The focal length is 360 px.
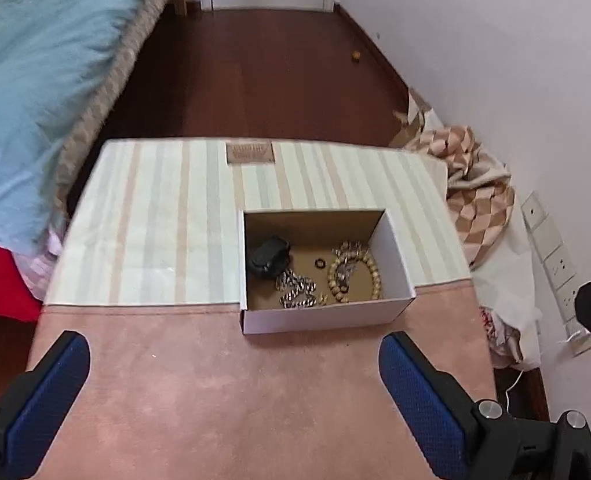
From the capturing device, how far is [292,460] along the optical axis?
1.024 ft

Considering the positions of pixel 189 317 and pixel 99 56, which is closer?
pixel 189 317

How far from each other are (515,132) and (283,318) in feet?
3.034

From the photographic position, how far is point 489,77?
0.930 m

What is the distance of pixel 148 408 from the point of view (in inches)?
12.54

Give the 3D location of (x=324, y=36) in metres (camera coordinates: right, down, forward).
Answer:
(0.221, -1.209, 1.890)

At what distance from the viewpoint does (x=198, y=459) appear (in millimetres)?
298

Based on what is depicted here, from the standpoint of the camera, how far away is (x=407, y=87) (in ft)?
4.859

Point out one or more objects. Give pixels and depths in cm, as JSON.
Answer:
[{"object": "open box", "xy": [323, 266], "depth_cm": 44.5}, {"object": "counter", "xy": [230, 446], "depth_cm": 31.2}]

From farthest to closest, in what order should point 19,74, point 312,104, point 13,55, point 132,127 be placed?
point 312,104 → point 132,127 → point 13,55 → point 19,74

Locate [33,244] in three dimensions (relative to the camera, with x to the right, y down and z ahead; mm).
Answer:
(-376, 8, 415)

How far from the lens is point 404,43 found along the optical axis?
142.7 cm

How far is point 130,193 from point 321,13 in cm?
230.0

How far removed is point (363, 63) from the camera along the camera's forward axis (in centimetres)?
171.8

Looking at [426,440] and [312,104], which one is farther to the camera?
[312,104]

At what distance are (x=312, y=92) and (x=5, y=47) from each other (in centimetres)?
123.3

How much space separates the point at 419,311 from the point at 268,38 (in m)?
1.861

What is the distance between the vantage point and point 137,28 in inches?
33.97
